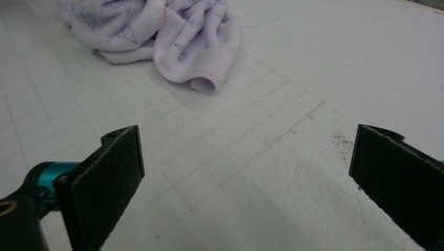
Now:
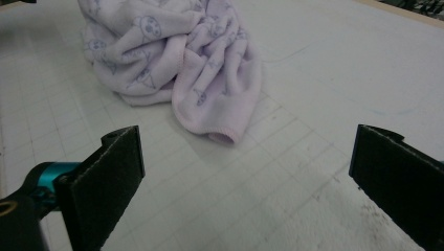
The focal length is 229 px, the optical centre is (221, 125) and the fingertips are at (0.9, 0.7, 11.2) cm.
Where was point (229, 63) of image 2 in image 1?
[209, 23]
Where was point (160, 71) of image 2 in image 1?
[141, 25]
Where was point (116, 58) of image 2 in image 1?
[96, 9]
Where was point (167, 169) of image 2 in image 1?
[150, 115]
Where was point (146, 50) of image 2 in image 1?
[127, 4]
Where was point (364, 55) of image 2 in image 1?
[334, 22]
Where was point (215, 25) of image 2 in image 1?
out of view
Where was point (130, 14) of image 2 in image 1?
out of view
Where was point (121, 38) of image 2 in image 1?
out of view
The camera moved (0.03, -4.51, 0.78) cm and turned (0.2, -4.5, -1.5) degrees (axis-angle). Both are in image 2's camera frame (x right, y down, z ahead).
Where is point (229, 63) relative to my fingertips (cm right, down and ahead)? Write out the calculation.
Match in image 1: (209, 23)
Lens distortion: small
Without the rotation = (209, 23) rotated by (-0.2, 4.5, 1.5) degrees = (230, 24)
Parallax in y = 24 − 63 = -39 px
Pixels from centre = 24 − 125 = -101 px
Depth = (focal length × move down − pixels from centre × move ahead) / parallax = (229 × (-4.51) − (-101) × 0.78) / (-39) = (-1032.79 − (-78.78)) / (-39) = -954.01 / (-39) = 24.5 cm
Right of the camera = (x − centre x) × depth / focal length = (229 − 221) × 24.5 / 229 = 0.9 cm
Down from the camera = (y − centre y) × depth / focal length = (63 − 125) × 24.5 / 229 = -6.6 cm
From the fingertips = (right, down, depth) − fingertips = (0.9, -6.6, 24.5) − (0.9, 0.7, 11.2) = (0.0, -7.3, 13.3) cm
If I closed now, would that point be between the fingertips? no
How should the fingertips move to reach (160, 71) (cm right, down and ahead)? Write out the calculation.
Match in image 1: (141, 25)
Lens distortion: small
Without the rotation = (141, 25) rotated by (-0.2, 4.5, 1.5) degrees = (163, 26)
Parallax in y = 26 − 71 = -45 px
Pixels from centre = 26 − 125 = -99 px
Depth = (focal length × move down − pixels from centre × move ahead) / parallax = (229 × (-4.51) − (-99) × 0.78) / (-45) = (-1032.79 − (-77.22)) / (-45) = -955.57 / (-45) = 21.2 cm
Right of the camera = (x − centre x) × depth / focal length = (160 − 221) × 21.2 / 229 = -5.6 cm
Down from the camera = (y − centre y) × depth / focal length = (71 − 125) × 21.2 / 229 = -5.0 cm
From the fingertips = (right, down, depth) − fingertips = (-5.6, -5.0, 21.2) − (0.9, 0.7, 11.2) = (-6.5, -5.7, 10.0) cm
If I closed now, would that point be between the fingertips? no
